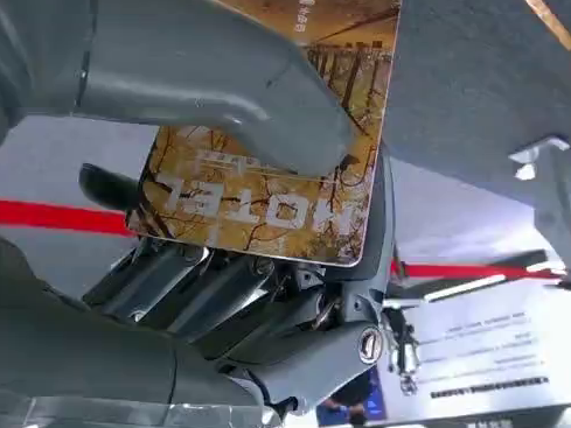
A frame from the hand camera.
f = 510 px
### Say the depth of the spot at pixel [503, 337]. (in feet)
21.5ft.

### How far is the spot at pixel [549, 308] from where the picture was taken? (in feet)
20.7ft.

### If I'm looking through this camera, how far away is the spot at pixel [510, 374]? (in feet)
20.9ft.

